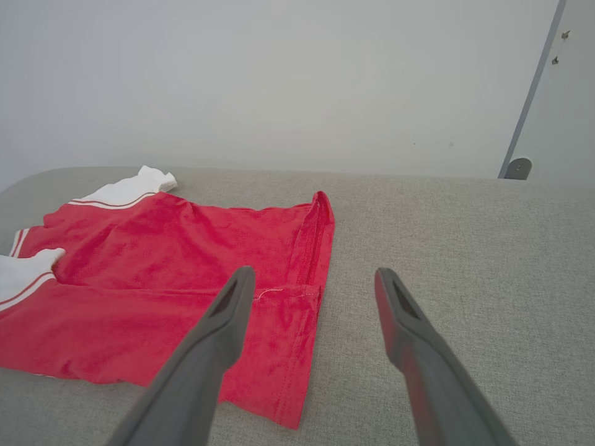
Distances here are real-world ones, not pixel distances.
The straight-line distance between the spot at pixel (267,44) and the spot at pixel (79,430) is 575 millimetres.
By my estimate, the spot at pixel (8,91) is 757 millimetres from the camera.
The range from the camera to the spot at pixel (79,430) is 232 millimetres.
From the viewpoint, the spot at pixel (255,158) is farther than the spot at pixel (350,359) by approximately 470 millimetres.
Of the spot at pixel (559,409) and the spot at pixel (108,371), the camera is farther from the spot at pixel (108,371).
The straight-line distance between the spot at pixel (350,359) and the spot at pixel (559,409) is 150 millimetres.
The depth of the spot at pixel (267,44) is 544 millimetres.
